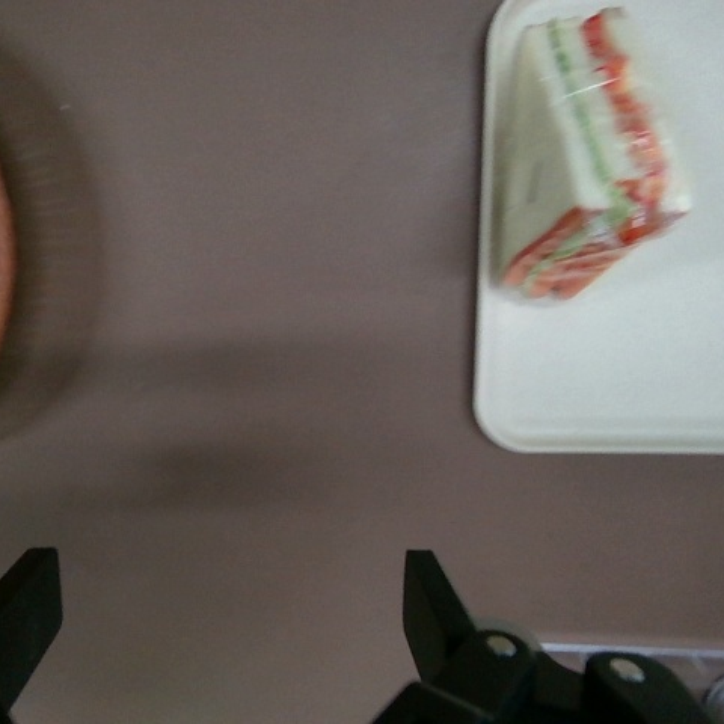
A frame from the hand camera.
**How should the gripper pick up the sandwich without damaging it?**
Grip it gently by its sides so the soft bread and filling don't get squashed.

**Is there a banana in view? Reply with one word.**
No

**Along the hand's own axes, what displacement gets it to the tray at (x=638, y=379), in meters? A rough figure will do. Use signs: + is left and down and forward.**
[-0.23, -0.02, 0.18]

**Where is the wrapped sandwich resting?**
The sandwich is resting on a white tray.

